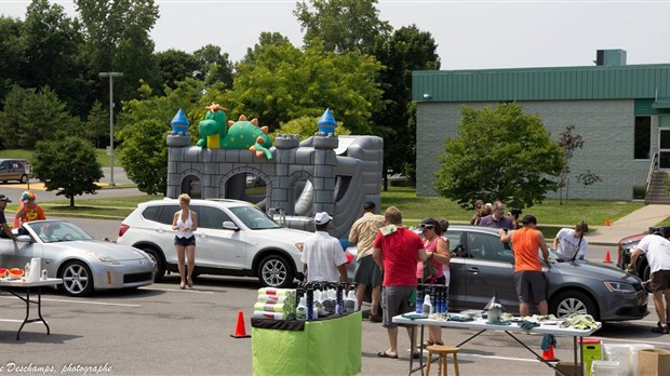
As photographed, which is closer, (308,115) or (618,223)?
(618,223)

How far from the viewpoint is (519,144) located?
33.7 m

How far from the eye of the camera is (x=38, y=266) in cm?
1241

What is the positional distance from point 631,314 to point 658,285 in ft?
2.20

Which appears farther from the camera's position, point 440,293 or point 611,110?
point 611,110

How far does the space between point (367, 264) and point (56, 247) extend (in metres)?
5.67

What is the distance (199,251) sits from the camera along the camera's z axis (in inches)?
727

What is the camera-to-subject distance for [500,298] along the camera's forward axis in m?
14.2

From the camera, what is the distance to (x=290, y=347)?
8953 mm

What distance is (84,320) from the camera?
13977 mm

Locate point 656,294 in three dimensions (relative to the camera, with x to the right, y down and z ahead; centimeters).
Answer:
(452, 150, 1412)

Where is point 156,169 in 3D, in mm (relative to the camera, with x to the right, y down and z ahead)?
(-7754, -820, 43500)

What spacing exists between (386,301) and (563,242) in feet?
19.8

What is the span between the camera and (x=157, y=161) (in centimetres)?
4288

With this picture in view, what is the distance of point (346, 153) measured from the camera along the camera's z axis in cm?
2856

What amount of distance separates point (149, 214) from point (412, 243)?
8.91 meters

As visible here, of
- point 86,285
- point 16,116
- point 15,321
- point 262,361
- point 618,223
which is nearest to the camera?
point 262,361

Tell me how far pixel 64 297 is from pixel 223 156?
38.7ft

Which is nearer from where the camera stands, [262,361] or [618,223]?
[262,361]

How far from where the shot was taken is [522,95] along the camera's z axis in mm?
49656

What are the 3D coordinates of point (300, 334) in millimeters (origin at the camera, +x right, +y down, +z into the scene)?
(-304, 1307, 8953)

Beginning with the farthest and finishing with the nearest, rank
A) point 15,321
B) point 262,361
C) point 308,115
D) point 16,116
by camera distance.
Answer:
point 16,116
point 308,115
point 15,321
point 262,361

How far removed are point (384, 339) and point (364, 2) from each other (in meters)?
67.1
